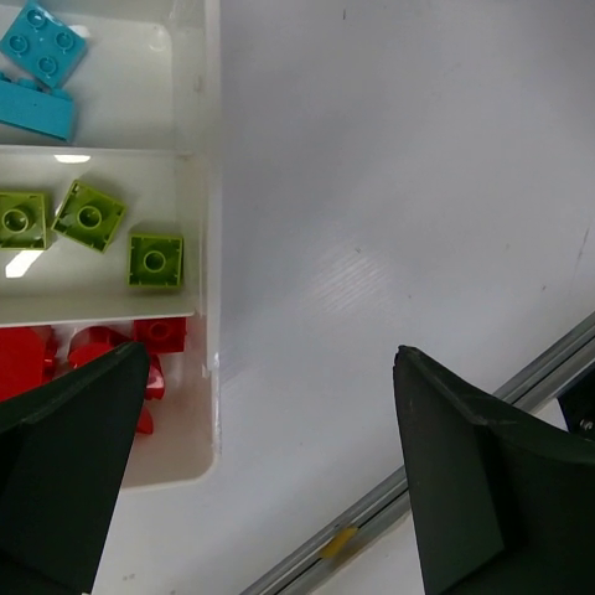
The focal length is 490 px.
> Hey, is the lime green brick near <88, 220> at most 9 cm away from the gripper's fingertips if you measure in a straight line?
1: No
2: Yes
1
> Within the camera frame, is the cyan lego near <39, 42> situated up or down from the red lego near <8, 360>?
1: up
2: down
1
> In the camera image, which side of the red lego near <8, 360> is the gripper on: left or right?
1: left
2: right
2
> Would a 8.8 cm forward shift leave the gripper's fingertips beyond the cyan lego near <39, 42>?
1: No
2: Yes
1
